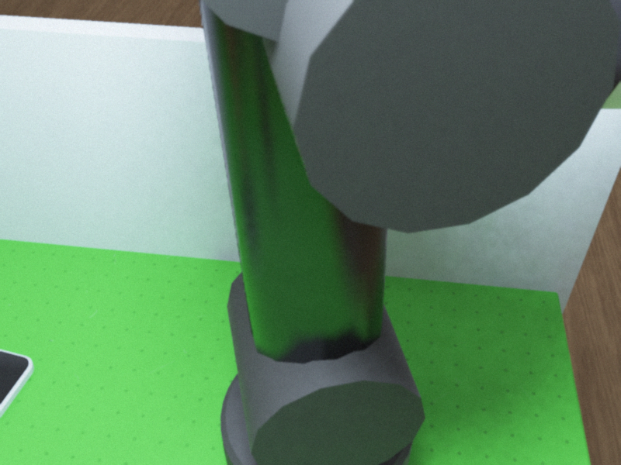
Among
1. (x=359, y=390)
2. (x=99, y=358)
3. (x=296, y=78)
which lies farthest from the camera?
(x=99, y=358)

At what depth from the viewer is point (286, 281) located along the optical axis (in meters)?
0.319

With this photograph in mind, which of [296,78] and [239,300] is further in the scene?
[239,300]

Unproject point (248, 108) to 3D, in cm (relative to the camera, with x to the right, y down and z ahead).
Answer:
(-2.4, -4.8, 25.8)

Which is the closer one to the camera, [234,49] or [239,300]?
[234,49]

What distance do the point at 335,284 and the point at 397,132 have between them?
0.422 feet

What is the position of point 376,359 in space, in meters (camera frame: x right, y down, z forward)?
(0.036, 0.069, 0.366)

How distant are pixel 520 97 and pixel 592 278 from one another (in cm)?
178.1

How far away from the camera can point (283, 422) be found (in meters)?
0.360

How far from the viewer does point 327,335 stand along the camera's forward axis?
345 millimetres

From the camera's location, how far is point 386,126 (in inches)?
7.94

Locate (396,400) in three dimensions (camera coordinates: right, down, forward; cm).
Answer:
(4.7, 9.2, 36.9)

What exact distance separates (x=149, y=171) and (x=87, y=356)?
156 millimetres

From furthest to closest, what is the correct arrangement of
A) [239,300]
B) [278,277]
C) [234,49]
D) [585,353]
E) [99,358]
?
[585,353]
[99,358]
[239,300]
[278,277]
[234,49]

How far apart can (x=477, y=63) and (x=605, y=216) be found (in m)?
2.012

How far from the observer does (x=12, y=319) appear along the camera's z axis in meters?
0.562

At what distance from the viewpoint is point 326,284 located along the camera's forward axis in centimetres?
31.9

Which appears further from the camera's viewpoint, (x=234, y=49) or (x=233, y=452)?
(x=233, y=452)

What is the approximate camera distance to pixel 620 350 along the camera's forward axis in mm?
1654

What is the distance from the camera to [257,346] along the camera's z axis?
14.96 inches

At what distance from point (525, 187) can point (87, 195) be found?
0.441 metres

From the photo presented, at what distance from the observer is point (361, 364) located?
0.358 metres
